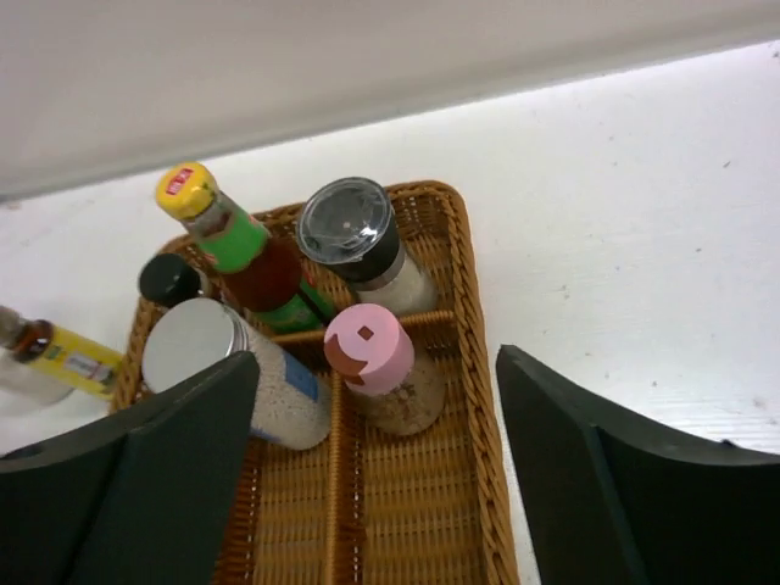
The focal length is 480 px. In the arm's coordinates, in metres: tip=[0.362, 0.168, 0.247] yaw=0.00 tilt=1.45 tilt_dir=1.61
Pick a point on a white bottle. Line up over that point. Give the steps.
White bottle: at (287, 408)
Going straight down, the gripper lands at: (470, 474)
Gap right in the image ≈ -0.110 m
Gap up in the image ≈ 0.043 m
Image right, in the arm's axes = (cos(yaw), sin(yaw)) = (cos(0.00), sin(0.00)) = (1.000, 0.000)
Image up, in the arm's axes = (-sin(yaw), cos(yaw)) = (0.000, 1.000)
Move = gap right × image right + gap up × image up = -0.110 × (1.000, 0.000) + 0.043 × (0.000, 1.000) = (-0.110, 0.043) m
New position = tip + move = (0.362, 0.168) + (-0.110, 0.043) = (0.252, 0.211) m
Distance to move = √((-0.110)² + 0.043²) = 0.118 m
Lined up before moving (within 0.02 m)? 0.118 ≥ 0.02, so no
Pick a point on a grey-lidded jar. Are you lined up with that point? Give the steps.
Grey-lidded jar: at (360, 238)
Going straight down, the gripper lands at: (470, 474)
Gap right in the image ≈ -0.038 m
Gap up in the image ≈ 0.118 m
Image right, in the arm's axes = (cos(yaw), sin(yaw)) = (cos(0.00), sin(0.00)) = (1.000, 0.000)
Image up, in the arm's axes = (-sin(yaw), cos(yaw)) = (0.000, 1.000)
Move = gap right × image right + gap up × image up = -0.038 × (1.000, 0.000) + 0.118 × (0.000, 1.000) = (-0.038, 0.118) m
New position = tip + move = (0.362, 0.168) + (-0.038, 0.118) = (0.324, 0.286) m
Distance to move = √((-0.038)² + 0.118²) = 0.124 m
Lined up (within 0.02 m)? 0.124 ≥ 0.02, so no
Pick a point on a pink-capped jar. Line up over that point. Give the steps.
Pink-capped jar: at (378, 366)
Going straight down, the gripper lands at: (470, 474)
Gap right in the image ≈ -0.036 m
Gap up in the image ≈ 0.048 m
Image right, in the arm's axes = (cos(yaw), sin(yaw)) = (cos(0.00), sin(0.00)) = (1.000, 0.000)
Image up, in the arm's axes = (-sin(yaw), cos(yaw)) = (0.000, 1.000)
Move = gap right × image right + gap up × image up = -0.036 × (1.000, 0.000) + 0.048 × (0.000, 1.000) = (-0.036, 0.048) m
New position = tip + move = (0.362, 0.168) + (-0.036, 0.048) = (0.326, 0.216) m
Distance to move = √((-0.036)² + 0.048²) = 0.060 m
Lined up before moving (within 0.02 m)? 0.060 ≥ 0.02, so no
